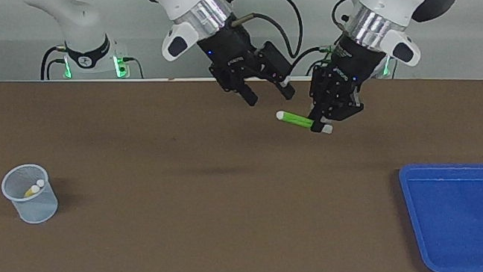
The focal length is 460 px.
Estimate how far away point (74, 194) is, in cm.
102.6
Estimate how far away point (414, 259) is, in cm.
94.2
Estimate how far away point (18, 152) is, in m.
1.088
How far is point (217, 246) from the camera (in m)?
0.959
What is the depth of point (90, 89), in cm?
121.3
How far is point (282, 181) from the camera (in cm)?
105.6
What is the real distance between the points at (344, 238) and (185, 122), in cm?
48.0
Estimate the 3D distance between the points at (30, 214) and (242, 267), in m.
0.465
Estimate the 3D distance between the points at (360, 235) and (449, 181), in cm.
26.2
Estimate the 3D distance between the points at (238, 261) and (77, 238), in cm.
34.3
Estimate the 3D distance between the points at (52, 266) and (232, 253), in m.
0.365
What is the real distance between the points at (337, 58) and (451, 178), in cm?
49.5
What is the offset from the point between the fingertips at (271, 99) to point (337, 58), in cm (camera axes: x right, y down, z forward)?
10.2, -5.9, -5.6
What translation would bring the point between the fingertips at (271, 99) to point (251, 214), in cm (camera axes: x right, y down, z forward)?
-2.7, 22.0, 20.1
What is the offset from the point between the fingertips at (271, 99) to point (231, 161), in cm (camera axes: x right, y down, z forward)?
-7.2, 10.4, 28.3
